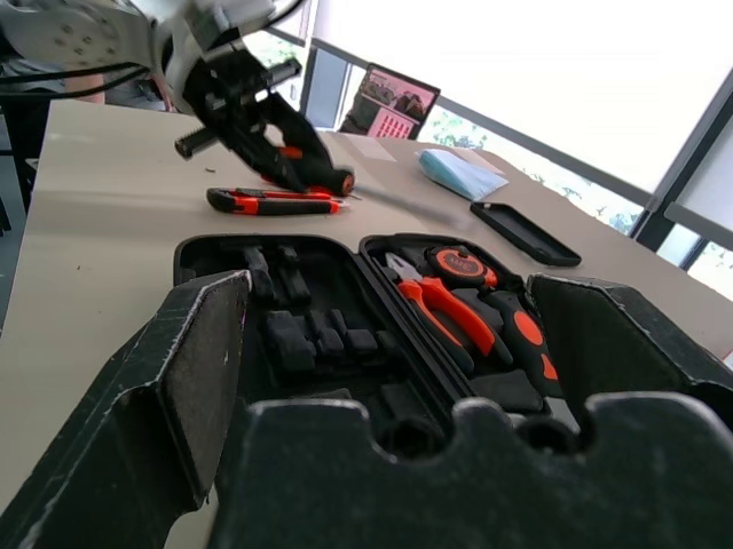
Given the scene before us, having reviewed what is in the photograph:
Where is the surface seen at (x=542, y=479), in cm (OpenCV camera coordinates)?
(1.7, 2.0, 4.3)

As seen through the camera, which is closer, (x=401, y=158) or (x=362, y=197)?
(x=362, y=197)

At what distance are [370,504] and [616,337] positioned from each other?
50 mm

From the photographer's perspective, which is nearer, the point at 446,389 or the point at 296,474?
the point at 296,474

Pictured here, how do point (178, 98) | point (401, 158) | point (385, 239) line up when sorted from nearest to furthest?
point (178, 98) → point (385, 239) → point (401, 158)

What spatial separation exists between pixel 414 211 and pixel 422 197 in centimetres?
6.0

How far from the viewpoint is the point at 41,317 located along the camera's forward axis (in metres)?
0.270

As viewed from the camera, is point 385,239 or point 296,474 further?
point 385,239

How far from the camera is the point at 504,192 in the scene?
75.6 centimetres

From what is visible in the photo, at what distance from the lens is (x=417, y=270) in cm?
39.6

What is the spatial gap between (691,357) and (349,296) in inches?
11.37

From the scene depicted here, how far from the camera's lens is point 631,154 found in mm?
853

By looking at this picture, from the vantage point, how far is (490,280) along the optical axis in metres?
0.408

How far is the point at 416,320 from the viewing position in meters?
0.317

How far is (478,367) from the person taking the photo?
30.7cm

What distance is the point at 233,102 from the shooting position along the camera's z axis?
1.085ft

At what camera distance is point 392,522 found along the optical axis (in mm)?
39

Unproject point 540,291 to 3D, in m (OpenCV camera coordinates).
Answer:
(0.039, 0.004, 0.098)

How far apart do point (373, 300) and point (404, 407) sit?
9.5cm

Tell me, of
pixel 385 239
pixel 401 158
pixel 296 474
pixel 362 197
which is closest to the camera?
pixel 296 474

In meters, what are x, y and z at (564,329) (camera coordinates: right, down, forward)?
(0.039, 0.011, 0.087)

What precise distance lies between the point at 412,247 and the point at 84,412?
390 mm

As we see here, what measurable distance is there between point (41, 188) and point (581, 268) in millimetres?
582
